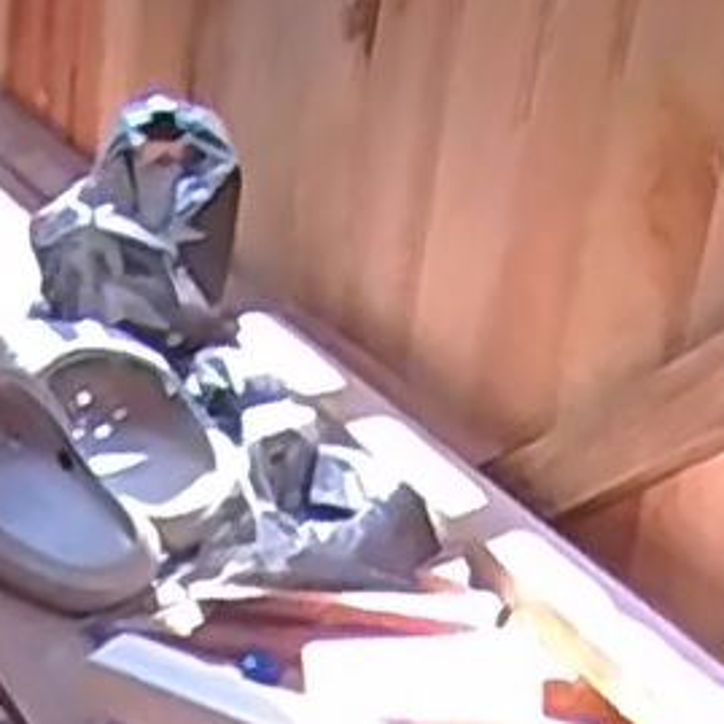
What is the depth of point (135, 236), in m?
1.262
